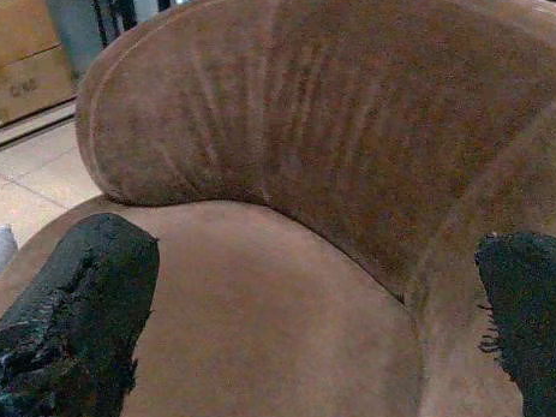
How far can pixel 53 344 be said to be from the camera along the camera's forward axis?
6.5 centimetres

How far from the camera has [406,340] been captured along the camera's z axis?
1.969 ft

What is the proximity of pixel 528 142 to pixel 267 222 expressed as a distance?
0.42m

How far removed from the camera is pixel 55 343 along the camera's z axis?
6.5 cm

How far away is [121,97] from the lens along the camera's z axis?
750 mm

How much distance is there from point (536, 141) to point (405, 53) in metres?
0.21

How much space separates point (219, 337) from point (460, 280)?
11.05 inches

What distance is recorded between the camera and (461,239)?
0.51 meters

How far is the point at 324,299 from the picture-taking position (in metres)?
0.64

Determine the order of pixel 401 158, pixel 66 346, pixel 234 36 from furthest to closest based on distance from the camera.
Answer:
pixel 234 36, pixel 401 158, pixel 66 346

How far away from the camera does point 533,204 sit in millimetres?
421

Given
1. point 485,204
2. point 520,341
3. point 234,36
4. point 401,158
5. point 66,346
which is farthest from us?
point 234,36

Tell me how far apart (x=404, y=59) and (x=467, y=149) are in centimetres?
15.3

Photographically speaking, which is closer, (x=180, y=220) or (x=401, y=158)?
(x=401, y=158)

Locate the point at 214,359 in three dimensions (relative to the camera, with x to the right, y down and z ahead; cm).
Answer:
(-7.2, 17.1, 55.3)

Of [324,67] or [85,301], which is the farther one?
[324,67]

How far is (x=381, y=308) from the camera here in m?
0.64

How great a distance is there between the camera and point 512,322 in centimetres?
9.4

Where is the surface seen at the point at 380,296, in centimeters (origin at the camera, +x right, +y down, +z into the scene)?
(13.7, 11.8, 65.8)

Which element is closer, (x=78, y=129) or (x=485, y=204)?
(x=485, y=204)

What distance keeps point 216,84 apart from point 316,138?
0.18 m

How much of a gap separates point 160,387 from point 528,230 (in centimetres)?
39.7

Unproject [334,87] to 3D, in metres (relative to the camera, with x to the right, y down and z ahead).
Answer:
(0.078, -0.167, 0.669)
